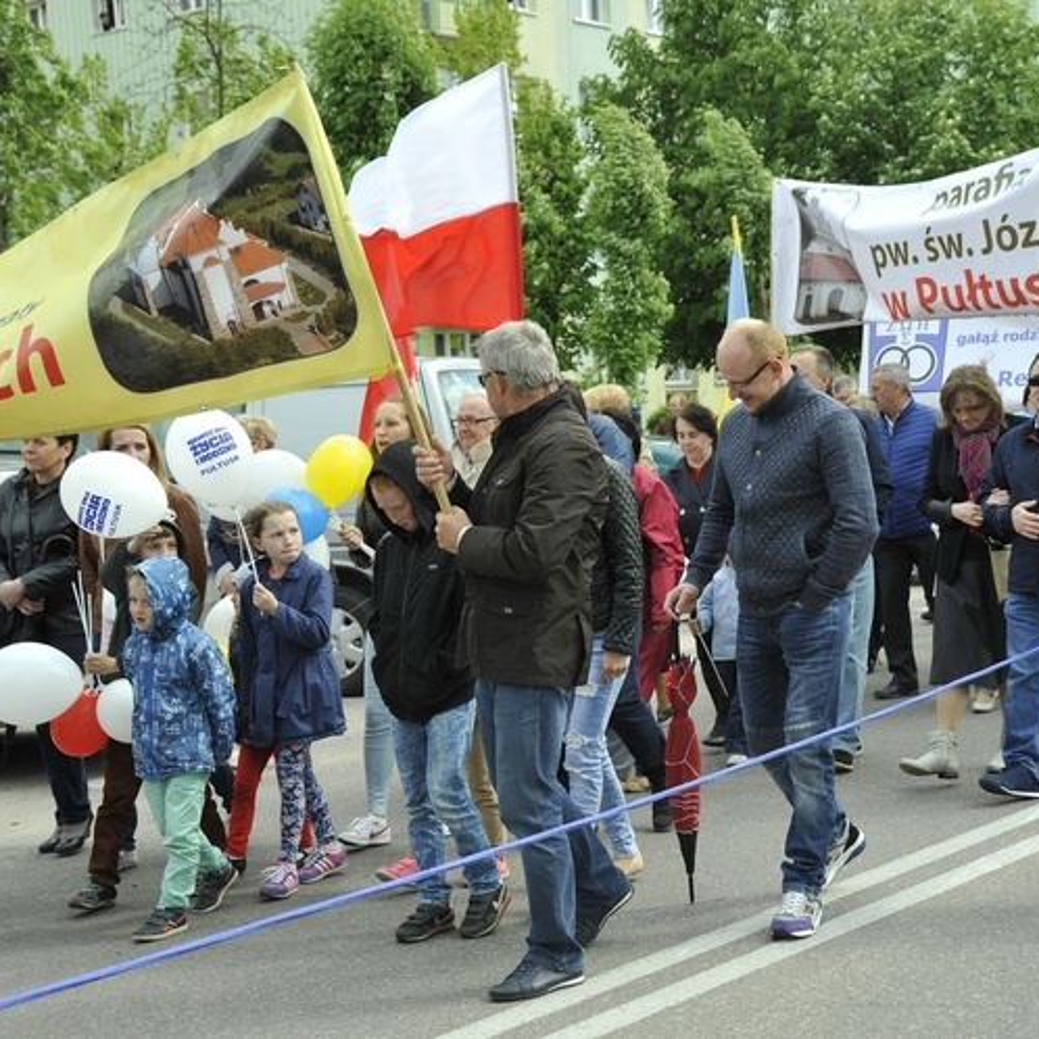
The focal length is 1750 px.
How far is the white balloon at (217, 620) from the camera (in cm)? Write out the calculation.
Endpoints: (232, 597), (219, 646)
Real span ≈ 21.0 cm
Apparent span = √((232 − 219)² + (646 − 597)²) = 51 px
Depth = focal length × real span / apparent span = 1750 × 21.0 / 51 = 720.6 cm
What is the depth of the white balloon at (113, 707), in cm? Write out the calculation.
Endpoints: (118, 678), (115, 741)
Real span ≈ 23.2 cm
Apparent span = √((118 − 115)² + (741 − 678)²) = 63 px
Depth = focal length × real span / apparent span = 1750 × 23.2 / 63 = 644.4 cm
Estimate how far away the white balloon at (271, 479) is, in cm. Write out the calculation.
Endpoints: (239, 497), (306, 465)
Real span ≈ 33.1 cm
Apparent span = √((306 − 239)² + (497 − 465)²) = 74 px
Depth = focal length × real span / apparent span = 1750 × 33.1 / 74 = 782.8 cm
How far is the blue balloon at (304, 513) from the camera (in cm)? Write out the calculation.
Endpoints: (281, 487), (323, 536)
Real span ≈ 27.2 cm
Apparent span = √((323 − 281)² + (536 − 487)²) = 65 px
Depth = focal length × real span / apparent span = 1750 × 27.2 / 65 = 732.3 cm
